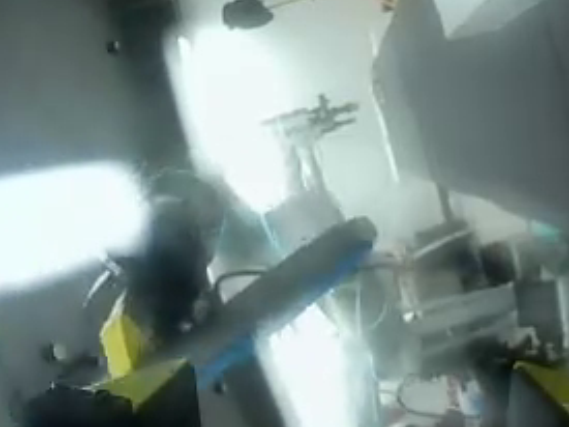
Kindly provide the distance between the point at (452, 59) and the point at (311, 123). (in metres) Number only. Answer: 0.83
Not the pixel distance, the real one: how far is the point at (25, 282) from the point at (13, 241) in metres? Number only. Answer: 0.29
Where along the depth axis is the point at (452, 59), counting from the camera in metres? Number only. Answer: 0.98
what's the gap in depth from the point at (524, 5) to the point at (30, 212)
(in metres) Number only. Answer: 1.96
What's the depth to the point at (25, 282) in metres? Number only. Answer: 2.38
